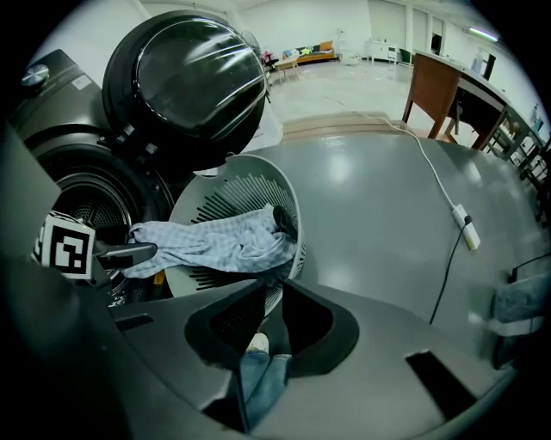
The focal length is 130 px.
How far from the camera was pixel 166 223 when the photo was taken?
0.847 ft

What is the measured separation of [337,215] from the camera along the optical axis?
41.5cm

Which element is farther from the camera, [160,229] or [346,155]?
[346,155]

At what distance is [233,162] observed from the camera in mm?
295

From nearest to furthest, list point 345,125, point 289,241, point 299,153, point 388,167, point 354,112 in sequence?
point 289,241, point 388,167, point 299,153, point 345,125, point 354,112

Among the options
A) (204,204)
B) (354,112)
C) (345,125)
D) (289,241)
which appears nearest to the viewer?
(289,241)

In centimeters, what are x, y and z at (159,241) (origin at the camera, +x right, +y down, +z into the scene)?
(-26.6, 5.7, 23.6)

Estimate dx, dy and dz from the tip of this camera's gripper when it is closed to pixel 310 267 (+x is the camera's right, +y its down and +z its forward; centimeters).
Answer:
(11.1, 10.0, 26.4)

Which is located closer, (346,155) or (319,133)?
(346,155)

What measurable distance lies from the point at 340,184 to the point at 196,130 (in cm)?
48.3

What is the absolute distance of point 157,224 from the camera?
0.810 feet

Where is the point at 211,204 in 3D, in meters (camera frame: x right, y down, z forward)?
(-0.199, -0.041, 0.375)

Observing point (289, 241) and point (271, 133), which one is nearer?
point (289, 241)

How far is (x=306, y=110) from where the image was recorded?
1.222 meters

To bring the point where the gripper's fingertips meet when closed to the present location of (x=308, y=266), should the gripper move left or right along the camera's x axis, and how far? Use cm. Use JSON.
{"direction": "right", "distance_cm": 10.7}

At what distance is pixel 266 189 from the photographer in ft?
1.180

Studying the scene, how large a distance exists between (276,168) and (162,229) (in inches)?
11.60

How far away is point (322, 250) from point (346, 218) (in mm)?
135

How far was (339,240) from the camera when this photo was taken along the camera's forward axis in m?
0.379

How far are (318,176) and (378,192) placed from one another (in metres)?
0.238

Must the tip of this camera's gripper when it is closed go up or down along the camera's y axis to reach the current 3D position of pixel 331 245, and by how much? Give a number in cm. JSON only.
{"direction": "down", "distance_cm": 3.5}

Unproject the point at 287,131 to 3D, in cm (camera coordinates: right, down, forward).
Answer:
(8.8, -67.4, 90.0)

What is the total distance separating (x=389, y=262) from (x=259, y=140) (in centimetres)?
87.9

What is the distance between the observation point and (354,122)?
75.6 centimetres

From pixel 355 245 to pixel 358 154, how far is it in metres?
0.416

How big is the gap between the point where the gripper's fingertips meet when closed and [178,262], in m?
0.273

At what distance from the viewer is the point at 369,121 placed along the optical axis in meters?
0.722
